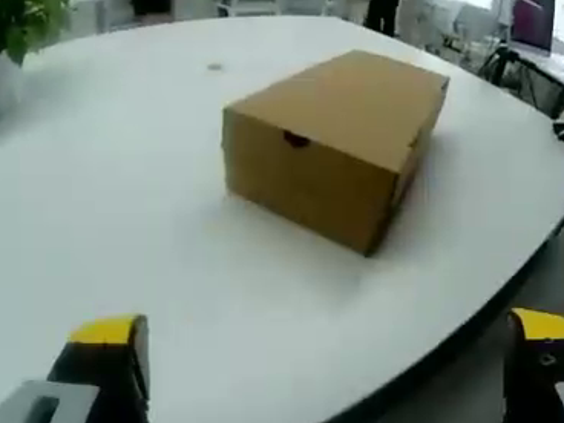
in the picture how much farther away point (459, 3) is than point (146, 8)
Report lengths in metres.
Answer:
1.392
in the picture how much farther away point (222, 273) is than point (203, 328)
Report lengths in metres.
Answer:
0.037
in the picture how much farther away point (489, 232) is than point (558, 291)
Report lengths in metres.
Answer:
0.072
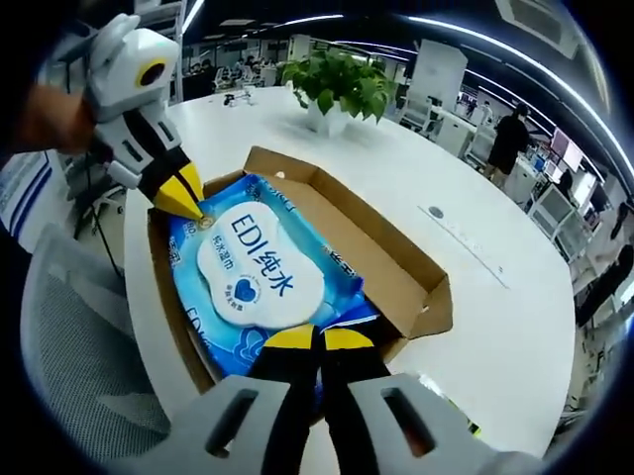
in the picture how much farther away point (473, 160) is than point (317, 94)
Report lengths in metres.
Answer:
1.710
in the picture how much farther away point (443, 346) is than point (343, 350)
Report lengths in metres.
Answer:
0.139
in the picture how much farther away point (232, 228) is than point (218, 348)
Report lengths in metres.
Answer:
0.052
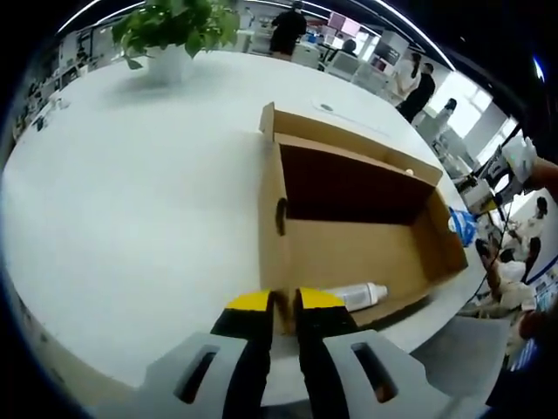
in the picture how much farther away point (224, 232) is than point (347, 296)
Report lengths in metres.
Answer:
0.032
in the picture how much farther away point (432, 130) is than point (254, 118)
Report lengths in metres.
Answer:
2.621
